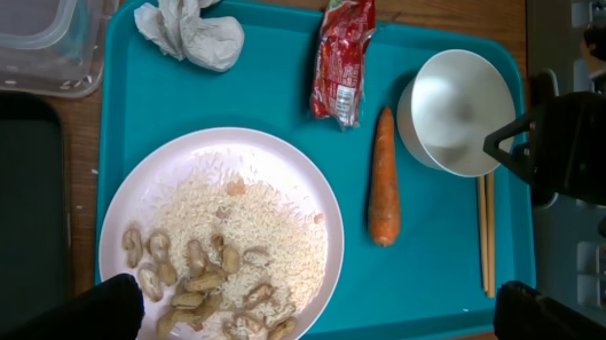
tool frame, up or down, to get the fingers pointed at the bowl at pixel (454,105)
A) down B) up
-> A) down
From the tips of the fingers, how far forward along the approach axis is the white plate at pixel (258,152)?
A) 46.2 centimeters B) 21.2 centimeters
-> B) 21.2 centimeters
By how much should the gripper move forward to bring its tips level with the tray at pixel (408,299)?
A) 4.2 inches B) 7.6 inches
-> B) 7.6 inches
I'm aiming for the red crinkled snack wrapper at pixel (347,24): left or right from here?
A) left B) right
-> B) right
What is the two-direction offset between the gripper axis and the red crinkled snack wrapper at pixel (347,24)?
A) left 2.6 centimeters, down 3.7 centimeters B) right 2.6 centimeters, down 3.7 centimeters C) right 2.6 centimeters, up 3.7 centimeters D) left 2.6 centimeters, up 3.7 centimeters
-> C) right 2.6 centimeters, up 3.7 centimeters
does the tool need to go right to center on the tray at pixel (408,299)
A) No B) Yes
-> B) Yes
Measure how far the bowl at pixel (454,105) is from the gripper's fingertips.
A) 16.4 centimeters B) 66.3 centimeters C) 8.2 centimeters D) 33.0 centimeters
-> D) 33.0 centimeters
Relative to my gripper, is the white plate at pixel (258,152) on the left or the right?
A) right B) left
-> B) left
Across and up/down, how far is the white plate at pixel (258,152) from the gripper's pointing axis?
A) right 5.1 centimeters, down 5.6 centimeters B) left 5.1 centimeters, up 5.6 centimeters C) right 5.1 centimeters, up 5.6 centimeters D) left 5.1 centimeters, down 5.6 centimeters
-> D) left 5.1 centimeters, down 5.6 centimeters
